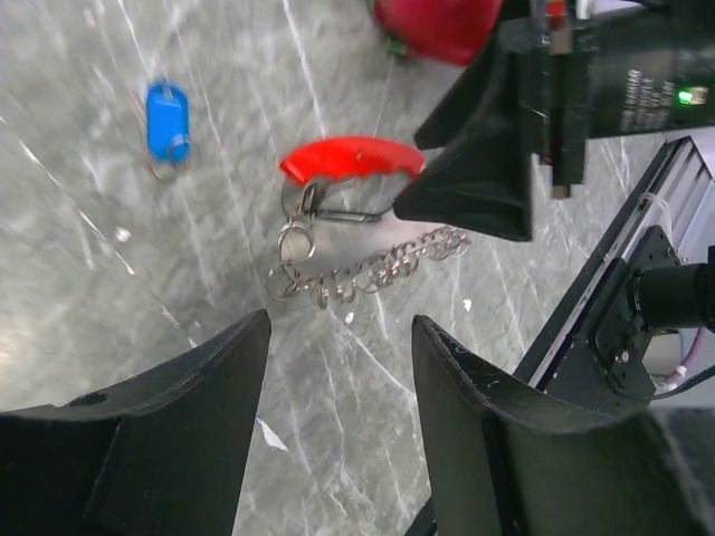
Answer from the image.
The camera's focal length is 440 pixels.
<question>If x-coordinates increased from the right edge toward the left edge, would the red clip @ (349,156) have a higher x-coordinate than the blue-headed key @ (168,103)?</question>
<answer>No</answer>
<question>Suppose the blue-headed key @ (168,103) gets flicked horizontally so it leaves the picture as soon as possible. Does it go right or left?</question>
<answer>Left</answer>
